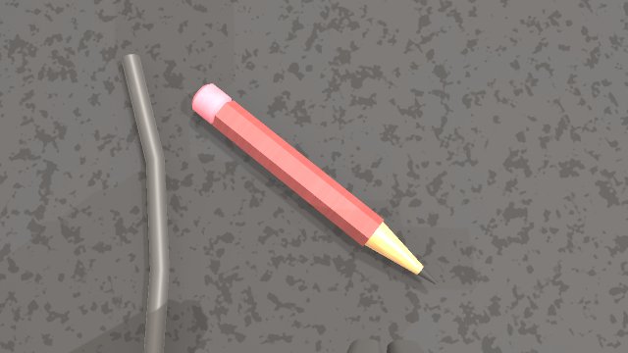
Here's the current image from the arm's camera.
| distance camera to the pencil at pixel <303, 176> | 16.0 centimetres |
| estimated depth of the spot at pixel <566, 91> | 17.1 centimetres |
| the spot at pixel <437, 45> distance from viewpoint | 17.5 centimetres |
